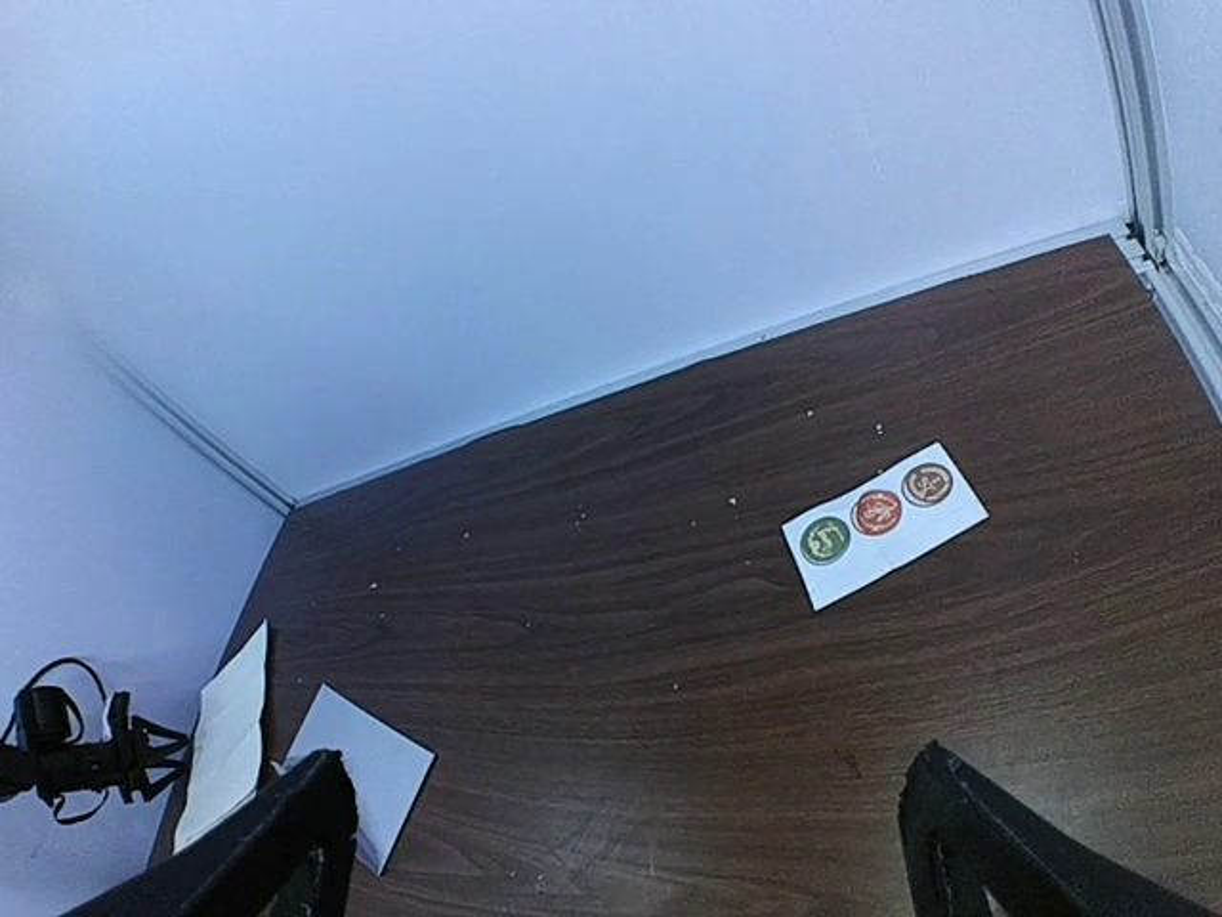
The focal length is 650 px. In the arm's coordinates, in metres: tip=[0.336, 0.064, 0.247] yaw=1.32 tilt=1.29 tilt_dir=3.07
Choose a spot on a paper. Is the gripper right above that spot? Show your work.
Paper: pixel (846, 543)
Going straight down, the gripper lands at: (910, 897)
Gap right in the image ≈ 0.011 m (measured parallel to the ground, though from here the point appears left of the landing spot)
Gap up in the image ≈ 0.208 m
Image right, in the arm's axes = (cos(yaw), sin(yaw)) = (cos(1.32), sin(1.32)) = (0.248, 0.969)
Image up, in the arm's axes = (-sin(yaw), cos(yaw)) = (-0.969, 0.248)
Move = gap right * image right + gap up * image up = 0.011 * (0.248, 0.969) + 0.208 * (-0.969, 0.248) = (-0.199, 0.062) m
New position = tip + move = (0.336, 0.064) + (-0.199, 0.062) = (0.137, 0.126) m
Distance to move = sqrt((-0.199)^2 + 0.062^2) = 0.208 m
Lined up (within 0.02 m)? 0.208 >= 0.02, so no
